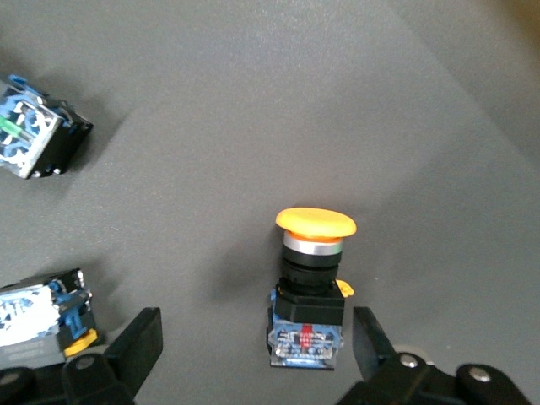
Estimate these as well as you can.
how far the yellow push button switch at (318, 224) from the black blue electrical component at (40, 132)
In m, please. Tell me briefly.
Around 0.13 meters.

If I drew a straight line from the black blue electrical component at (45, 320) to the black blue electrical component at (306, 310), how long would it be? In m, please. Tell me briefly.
About 0.12 meters.

